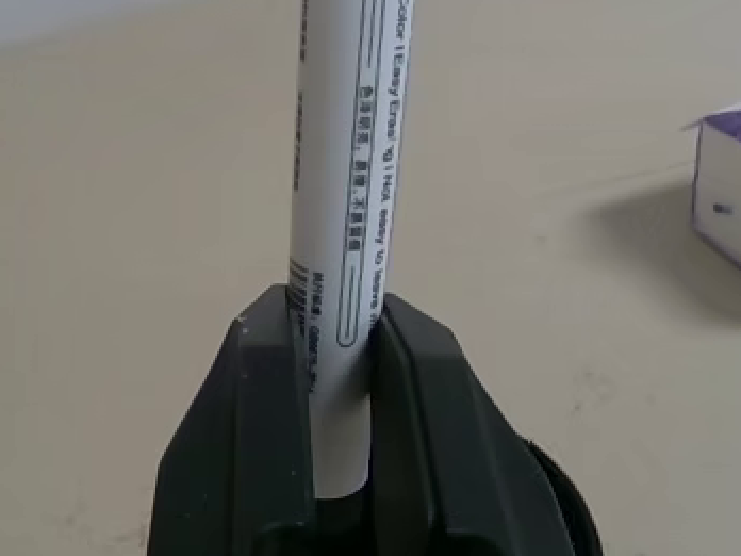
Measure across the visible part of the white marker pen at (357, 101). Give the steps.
Real size ≈ 1.4 cm
Edge pixels: (299, 99), (403, 104)
Apparent size = √((403 - 299)² + (104 - 99)²) = 104 px
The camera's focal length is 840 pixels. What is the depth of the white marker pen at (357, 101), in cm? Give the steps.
Distance = focal length × real size / apparent size = 840 × 1.4 / 104 = 11.3 cm
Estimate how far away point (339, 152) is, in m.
0.11
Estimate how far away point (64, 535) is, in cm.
34.3
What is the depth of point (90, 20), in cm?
97.6
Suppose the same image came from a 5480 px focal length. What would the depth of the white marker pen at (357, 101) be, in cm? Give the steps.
Distance = focal length × real size / apparent size = 5480 × 1.4 / 104 = 73.8 cm
